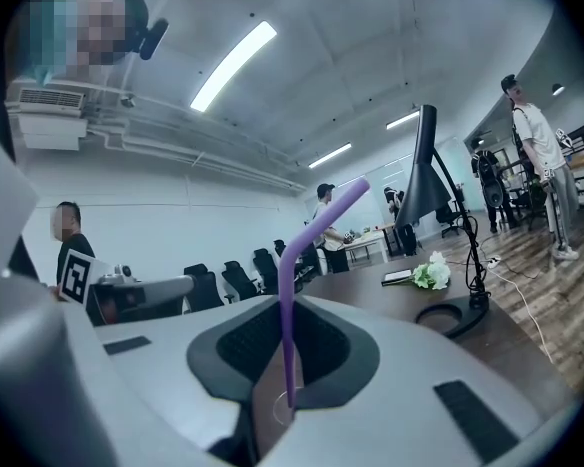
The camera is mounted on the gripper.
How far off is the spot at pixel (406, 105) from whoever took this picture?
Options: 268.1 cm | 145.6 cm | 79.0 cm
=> 268.1 cm
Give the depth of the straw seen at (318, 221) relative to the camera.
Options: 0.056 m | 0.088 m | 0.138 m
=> 0.088 m
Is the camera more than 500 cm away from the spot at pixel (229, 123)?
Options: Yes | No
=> No
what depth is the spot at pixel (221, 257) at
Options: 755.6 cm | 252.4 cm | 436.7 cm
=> 252.4 cm
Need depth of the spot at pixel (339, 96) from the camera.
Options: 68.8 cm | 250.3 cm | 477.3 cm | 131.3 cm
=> 250.3 cm
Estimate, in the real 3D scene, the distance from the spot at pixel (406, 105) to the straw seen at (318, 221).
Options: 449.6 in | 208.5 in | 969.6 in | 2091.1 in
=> 208.5 in
